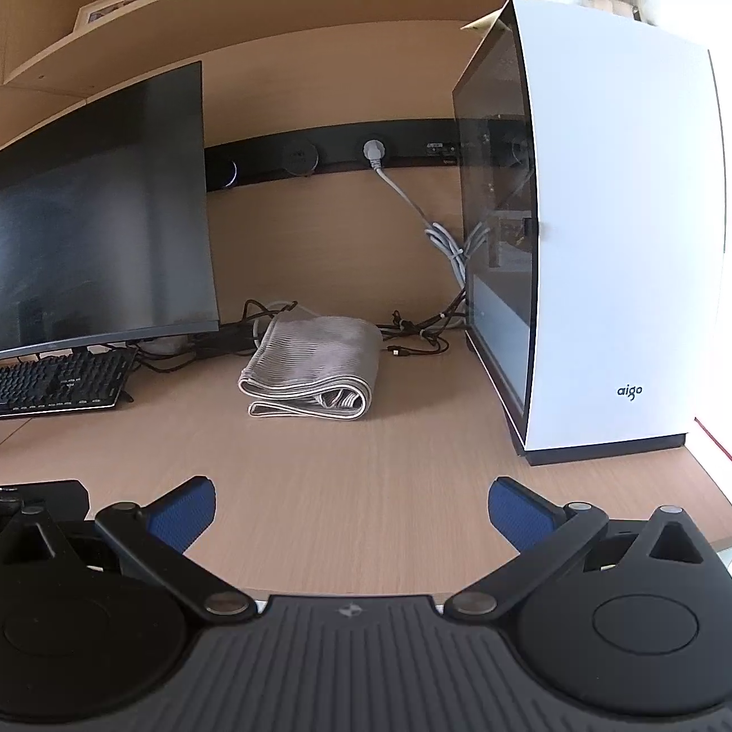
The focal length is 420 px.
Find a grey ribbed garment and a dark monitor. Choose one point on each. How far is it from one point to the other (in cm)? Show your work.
Grey ribbed garment: pixel (311, 364), depth ≈ 52.2 cm
Dark monitor: pixel (74, 237), depth ≈ 53.8 cm
Offset in the image plane ≈ 44.6 cm
Depth offset = 53.8 - 52.2 = 1.6 cm
Distance = sqrt(offset in the image plane^2 + depth offset^2) = sqrt(44.6^2 + 1.6^2) = 44.6 cm
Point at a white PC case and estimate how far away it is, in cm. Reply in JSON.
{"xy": [593, 181], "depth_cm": 25.6}
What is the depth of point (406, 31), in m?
0.524
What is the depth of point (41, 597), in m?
0.048
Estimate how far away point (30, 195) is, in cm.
51.1
